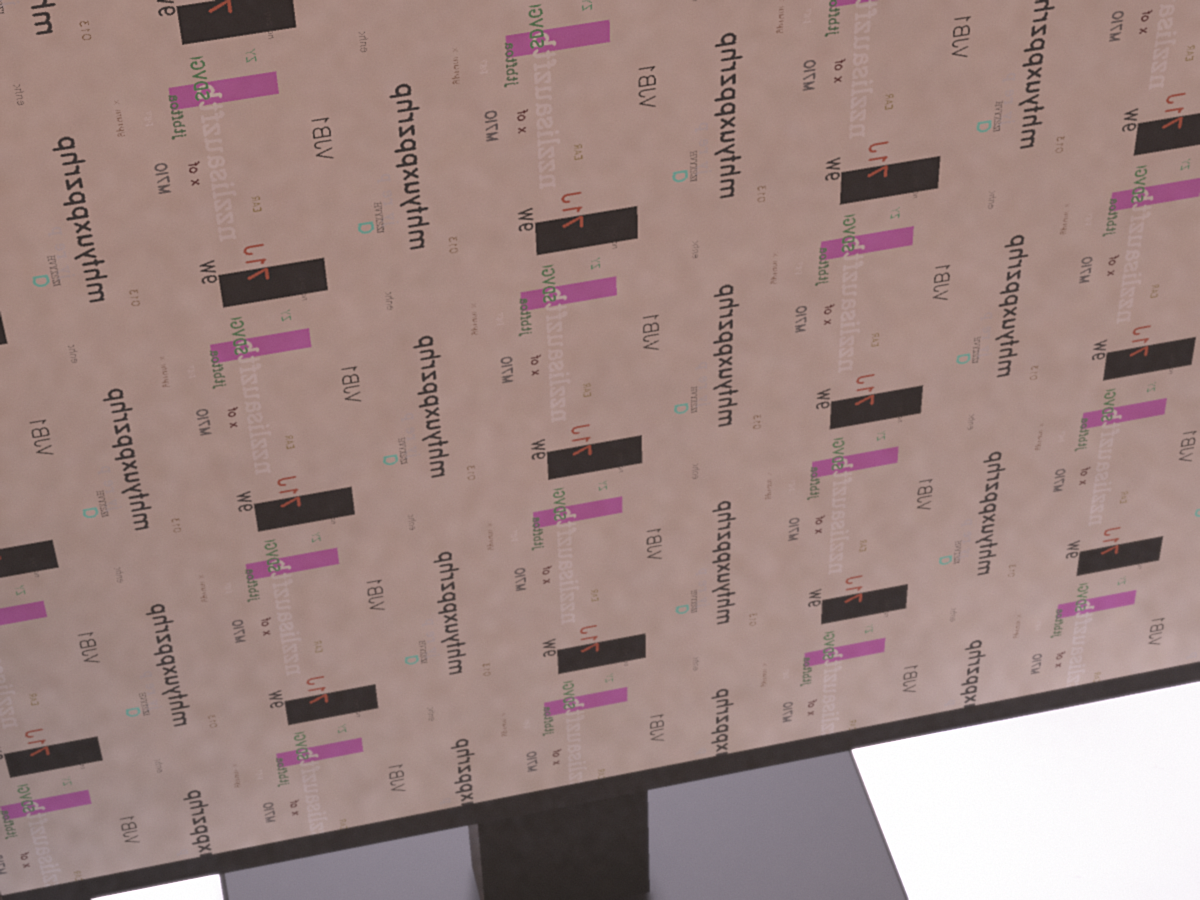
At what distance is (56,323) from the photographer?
27.28 inches

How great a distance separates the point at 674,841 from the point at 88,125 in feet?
1.245

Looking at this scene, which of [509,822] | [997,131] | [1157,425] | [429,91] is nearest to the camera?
[429,91]

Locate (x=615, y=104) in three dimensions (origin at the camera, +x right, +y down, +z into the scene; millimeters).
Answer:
(4, -85, 686)

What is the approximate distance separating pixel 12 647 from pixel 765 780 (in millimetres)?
295

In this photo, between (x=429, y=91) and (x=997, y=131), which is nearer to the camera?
(x=429, y=91)

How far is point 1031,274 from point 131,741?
28.6 centimetres

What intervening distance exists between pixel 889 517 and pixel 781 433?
0.174ft

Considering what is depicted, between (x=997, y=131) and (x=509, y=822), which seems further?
(x=509, y=822)

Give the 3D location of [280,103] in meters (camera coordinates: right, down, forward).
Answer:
(-0.076, -0.082, 0.663)

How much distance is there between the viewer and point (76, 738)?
0.796m

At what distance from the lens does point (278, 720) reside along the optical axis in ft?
2.659

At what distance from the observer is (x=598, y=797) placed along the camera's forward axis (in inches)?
34.20

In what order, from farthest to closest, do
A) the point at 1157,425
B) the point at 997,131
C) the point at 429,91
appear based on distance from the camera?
the point at 1157,425, the point at 997,131, the point at 429,91

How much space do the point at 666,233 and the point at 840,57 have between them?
0.212ft

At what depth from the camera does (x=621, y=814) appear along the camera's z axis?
0.893 m

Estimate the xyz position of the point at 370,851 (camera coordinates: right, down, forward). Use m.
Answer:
(-0.077, 0.134, 0.939)

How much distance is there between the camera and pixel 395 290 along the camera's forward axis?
2.331ft

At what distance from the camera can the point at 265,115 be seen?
0.665m

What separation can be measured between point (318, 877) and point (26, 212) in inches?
13.10

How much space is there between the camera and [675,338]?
0.744 meters

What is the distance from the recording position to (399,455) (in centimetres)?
75.0

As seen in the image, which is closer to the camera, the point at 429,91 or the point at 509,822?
the point at 429,91
